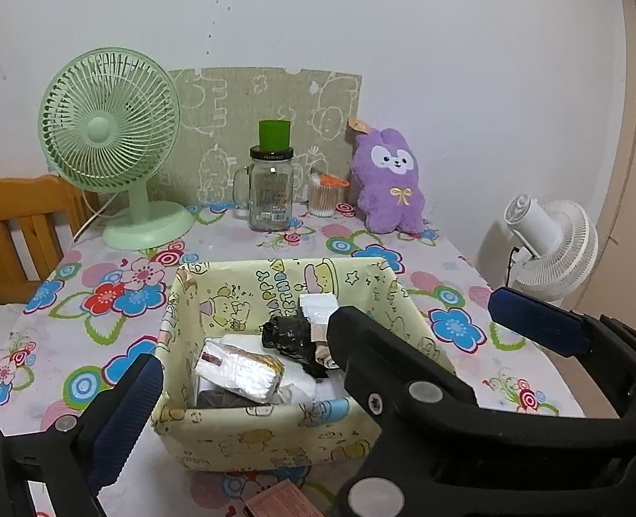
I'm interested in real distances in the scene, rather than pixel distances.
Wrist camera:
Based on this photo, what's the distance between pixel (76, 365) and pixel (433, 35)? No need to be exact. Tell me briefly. The estimated distance from pixel (433, 35) to pixel (76, 365) is 84 cm.
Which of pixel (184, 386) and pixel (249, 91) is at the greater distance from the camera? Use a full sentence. Between pixel (184, 386) and pixel (249, 91), the more distant from the lens is pixel (249, 91).
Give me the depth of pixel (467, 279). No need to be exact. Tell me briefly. Looking through the camera, pixel (467, 279) is about 48 cm away.
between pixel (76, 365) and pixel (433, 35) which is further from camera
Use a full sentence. Measured from the camera, the farther of pixel (76, 365) and pixel (433, 35) is pixel (433, 35).
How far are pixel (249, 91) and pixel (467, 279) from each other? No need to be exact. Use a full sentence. The direct distance between pixel (249, 91) and pixel (467, 279) works out to 51 cm.
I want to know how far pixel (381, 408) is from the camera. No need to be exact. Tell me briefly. The range from the camera to pixel (381, 408) is 6 cm.
